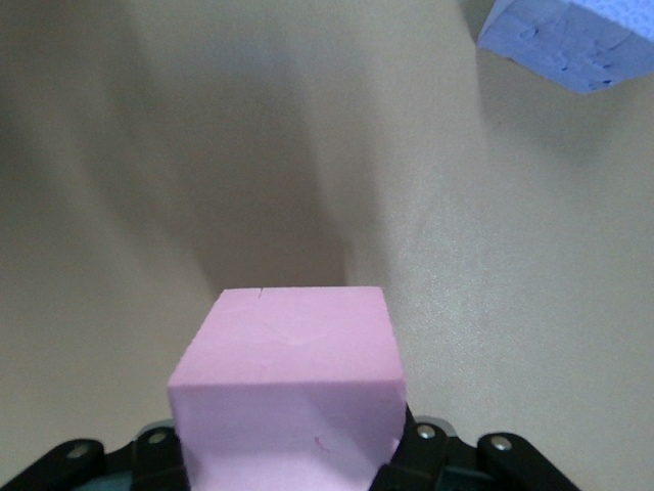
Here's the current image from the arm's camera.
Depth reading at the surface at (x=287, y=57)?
19.6 centimetres
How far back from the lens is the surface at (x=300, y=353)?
11.9 centimetres
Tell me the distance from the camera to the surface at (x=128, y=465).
10.6 centimetres
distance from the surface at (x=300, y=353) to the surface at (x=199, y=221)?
12.3 centimetres
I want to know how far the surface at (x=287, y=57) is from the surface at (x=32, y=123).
14.2 centimetres
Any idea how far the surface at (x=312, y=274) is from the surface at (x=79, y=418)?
17.6 centimetres
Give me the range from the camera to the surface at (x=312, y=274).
21.7 centimetres
